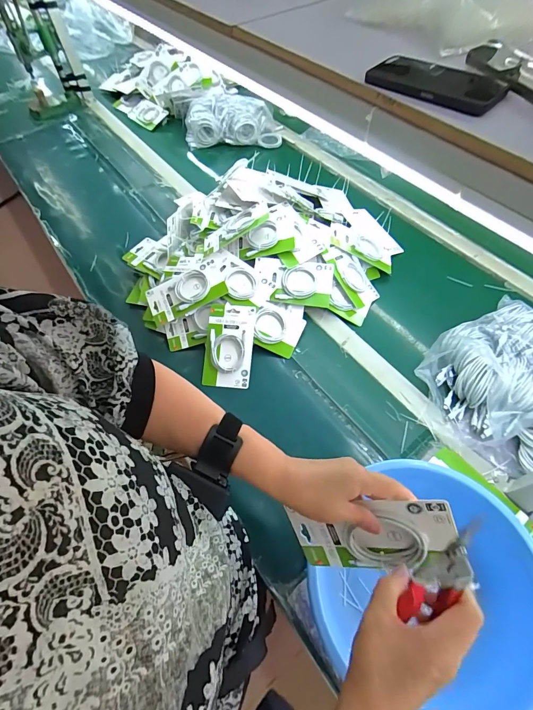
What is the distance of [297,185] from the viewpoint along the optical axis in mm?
1072

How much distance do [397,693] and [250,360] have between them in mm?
583

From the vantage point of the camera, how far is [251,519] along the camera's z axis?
61.7 cm

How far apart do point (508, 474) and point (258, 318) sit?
56.6 centimetres

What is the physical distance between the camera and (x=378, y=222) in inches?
38.86

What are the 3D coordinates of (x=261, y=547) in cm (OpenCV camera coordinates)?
(-0.8, 32.3, 59.8)

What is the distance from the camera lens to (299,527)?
17.28 inches

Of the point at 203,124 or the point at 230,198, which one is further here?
the point at 203,124

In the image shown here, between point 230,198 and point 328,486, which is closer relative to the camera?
point 328,486

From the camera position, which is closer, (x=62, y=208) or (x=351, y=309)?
(x=351, y=309)

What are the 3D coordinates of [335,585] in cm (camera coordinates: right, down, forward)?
(10.9, 36.1, 55.8)

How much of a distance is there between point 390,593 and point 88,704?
24.2 cm

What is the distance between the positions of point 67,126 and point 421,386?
1.604 metres

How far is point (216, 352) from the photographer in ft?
2.541

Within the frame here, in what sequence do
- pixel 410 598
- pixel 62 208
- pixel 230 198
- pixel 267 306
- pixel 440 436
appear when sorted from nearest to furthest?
pixel 410 598 → pixel 440 436 → pixel 267 306 → pixel 230 198 → pixel 62 208

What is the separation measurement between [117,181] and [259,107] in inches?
22.74

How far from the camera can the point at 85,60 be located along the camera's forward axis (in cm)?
178.7

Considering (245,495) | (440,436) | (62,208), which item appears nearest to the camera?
(245,495)

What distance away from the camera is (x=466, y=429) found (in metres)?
0.687

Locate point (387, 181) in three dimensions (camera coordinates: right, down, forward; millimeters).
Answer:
(389, -555, 1142)

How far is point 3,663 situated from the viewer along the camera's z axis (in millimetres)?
142

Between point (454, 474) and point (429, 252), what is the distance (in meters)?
0.669

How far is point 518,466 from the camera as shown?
0.649 m
